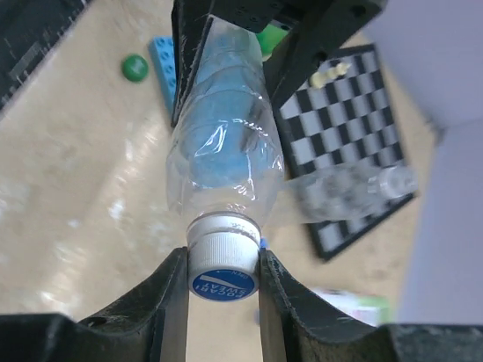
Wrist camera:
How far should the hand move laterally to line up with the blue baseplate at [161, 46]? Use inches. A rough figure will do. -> 3 in left
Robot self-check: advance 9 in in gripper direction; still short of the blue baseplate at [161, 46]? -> yes
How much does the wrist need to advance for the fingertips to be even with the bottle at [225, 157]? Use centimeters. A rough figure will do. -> 3 cm
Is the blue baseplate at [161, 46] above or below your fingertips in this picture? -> above
